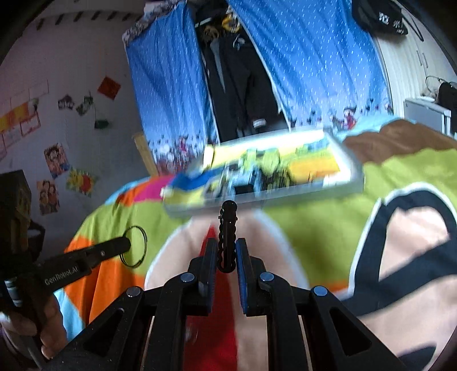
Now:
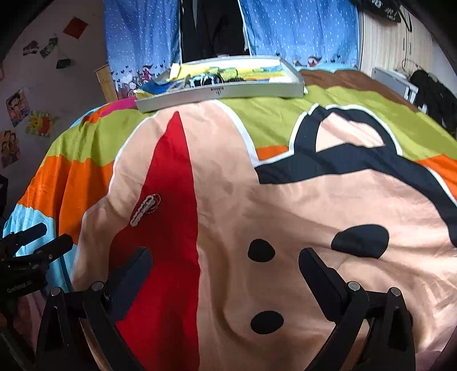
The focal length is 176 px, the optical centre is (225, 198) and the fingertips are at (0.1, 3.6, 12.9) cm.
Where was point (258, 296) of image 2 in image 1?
out of view
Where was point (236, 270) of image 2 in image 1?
out of view
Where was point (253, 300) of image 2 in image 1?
out of view
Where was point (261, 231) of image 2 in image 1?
out of view
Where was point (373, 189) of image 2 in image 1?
[432, 307]
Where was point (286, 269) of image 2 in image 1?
out of view
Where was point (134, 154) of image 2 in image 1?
[167, 274]
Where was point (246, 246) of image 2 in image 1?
out of view
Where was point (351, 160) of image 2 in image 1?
[415, 278]
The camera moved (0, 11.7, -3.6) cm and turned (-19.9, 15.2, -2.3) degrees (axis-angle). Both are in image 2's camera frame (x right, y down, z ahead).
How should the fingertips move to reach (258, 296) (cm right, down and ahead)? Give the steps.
Same point in image 1: out of view, so can't triangulate
Depth ≈ 13.7 cm
Right of the camera ≈ 2.9 cm
Down from the camera ≈ 8.8 cm
From the fingertips = (right, down, depth) - fingertips = (2.9, 8.8, 13.7) - (0.1, 3.6, 12.9) = (2.8, 5.2, 0.8) cm
Between the fingers? no
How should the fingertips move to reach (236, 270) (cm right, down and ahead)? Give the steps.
Same point in image 1: out of view, so can't triangulate
Depth ≈ 16.7 cm
Right of the camera ≈ 1.1 cm
Down from the camera ≈ 7.3 cm
From the fingertips = (right, down, depth) - fingertips = (1.1, 7.3, 16.7) - (0.1, 3.6, 12.9) = (1.0, 3.7, 3.8) cm
Between the fingers? no
